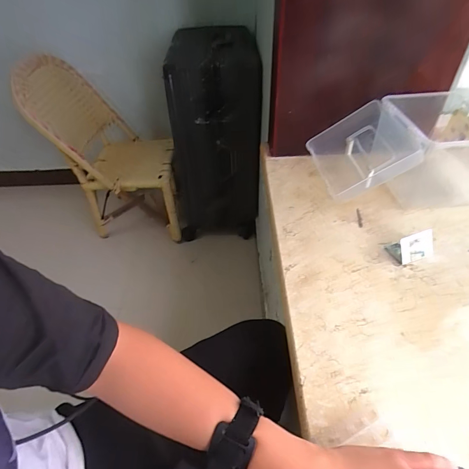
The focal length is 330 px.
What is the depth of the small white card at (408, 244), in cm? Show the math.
Edge pixels: (384, 249), (432, 232)
Real size ≈ 8.3 cm
Apparent size = √((432 − 384)² + (249 − 232)²) = 51 px
Distance from the camera = focal length × real size ÷ apparent size = 330 × 8.3 ÷ 51 = 53.7 cm
